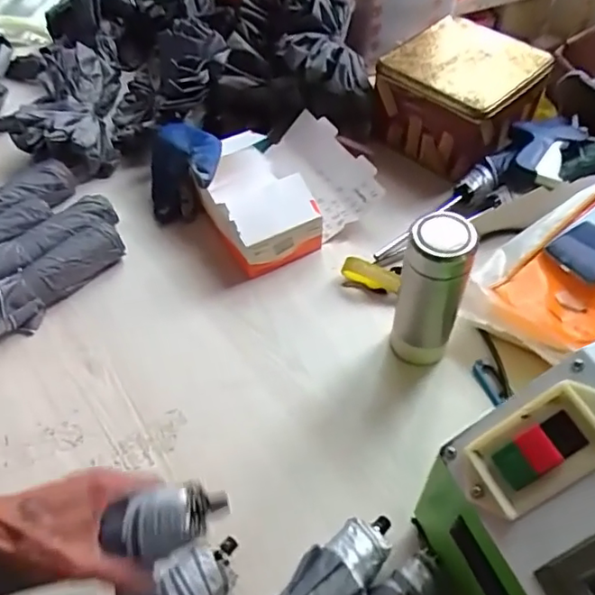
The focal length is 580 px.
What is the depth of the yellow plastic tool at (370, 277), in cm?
71.5
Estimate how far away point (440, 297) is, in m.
0.57
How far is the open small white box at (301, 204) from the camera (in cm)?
80.6
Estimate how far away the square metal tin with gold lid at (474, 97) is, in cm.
85.9
